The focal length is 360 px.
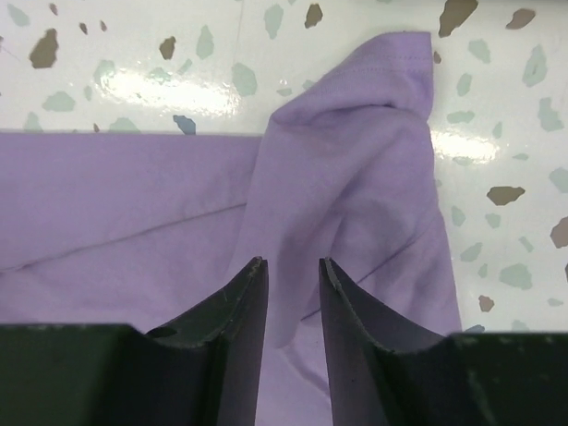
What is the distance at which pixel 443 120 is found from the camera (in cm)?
19.5

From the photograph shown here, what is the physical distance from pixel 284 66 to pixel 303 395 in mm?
204

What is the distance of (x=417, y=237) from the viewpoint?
7.70 inches

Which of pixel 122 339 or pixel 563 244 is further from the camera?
pixel 563 244

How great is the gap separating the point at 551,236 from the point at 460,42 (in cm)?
11.9

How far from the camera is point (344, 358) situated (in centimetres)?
7.3

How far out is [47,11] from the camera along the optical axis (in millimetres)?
210

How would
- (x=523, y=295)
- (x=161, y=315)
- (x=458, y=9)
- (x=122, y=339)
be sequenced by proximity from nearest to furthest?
(x=122, y=339), (x=458, y=9), (x=523, y=295), (x=161, y=315)

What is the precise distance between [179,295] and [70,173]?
10.0 cm

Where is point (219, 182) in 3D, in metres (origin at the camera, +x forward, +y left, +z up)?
(0.216, 0.038, 0.018)

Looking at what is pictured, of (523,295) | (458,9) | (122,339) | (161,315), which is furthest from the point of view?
(161,315)

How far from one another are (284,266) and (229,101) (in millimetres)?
98

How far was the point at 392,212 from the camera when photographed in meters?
0.194

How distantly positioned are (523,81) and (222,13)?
16.5cm

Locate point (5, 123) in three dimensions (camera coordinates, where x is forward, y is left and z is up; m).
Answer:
(0.225, 0.170, 0.054)

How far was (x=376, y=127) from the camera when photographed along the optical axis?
0.605 ft

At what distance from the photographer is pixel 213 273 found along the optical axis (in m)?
0.227

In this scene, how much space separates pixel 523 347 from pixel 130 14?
0.779ft

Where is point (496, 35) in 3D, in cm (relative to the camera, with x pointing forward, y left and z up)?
(18.4, -11.0, 9.2)

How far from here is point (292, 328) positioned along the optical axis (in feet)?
0.690

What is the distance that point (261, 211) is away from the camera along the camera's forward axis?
0.655ft

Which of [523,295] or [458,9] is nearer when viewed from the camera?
[458,9]

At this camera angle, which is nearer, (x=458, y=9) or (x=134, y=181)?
(x=458, y=9)
